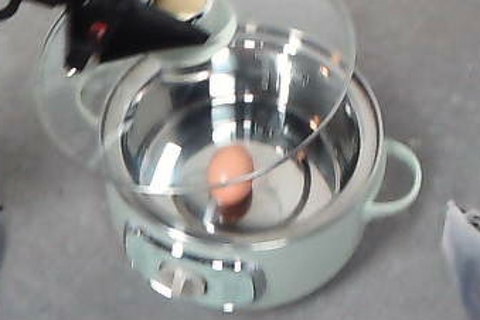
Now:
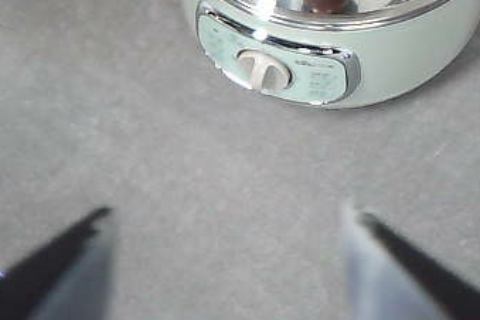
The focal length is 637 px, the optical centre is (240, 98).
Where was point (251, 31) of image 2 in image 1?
[169, 249]
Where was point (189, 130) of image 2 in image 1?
out of view
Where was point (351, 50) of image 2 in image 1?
[256, 264]
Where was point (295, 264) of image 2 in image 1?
out of view
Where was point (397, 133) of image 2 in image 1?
out of view
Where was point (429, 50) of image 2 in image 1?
[323, 259]
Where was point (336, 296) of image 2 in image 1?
out of view
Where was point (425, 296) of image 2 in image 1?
on the gripper
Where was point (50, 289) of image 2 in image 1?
on the gripper
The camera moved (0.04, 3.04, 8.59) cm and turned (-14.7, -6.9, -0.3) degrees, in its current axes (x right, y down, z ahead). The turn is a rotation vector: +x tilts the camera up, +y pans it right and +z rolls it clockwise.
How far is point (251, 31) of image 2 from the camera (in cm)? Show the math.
In image 1: (169, 249)
Lens distortion: small
Corrected for the turn = (169, 249) rotated by (14.7, 6.9, 0.3) degrees = (247, 82)
Shift in y = 82 - 31 = 51 px
Pixels from centre = 82 - 98 = -16 px
Depth = (focal length * move down - pixels from centre * move ahead) / shift = (637 * 3.04 - (-16) * 8.59) / 51 = (1936.48 - (-137.44)) / 51 = 2073.92 / 51 = 40.7 cm
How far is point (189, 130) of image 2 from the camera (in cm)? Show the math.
In image 1: out of view, so can't triangulate
Estimated depth ~ 51.4 cm
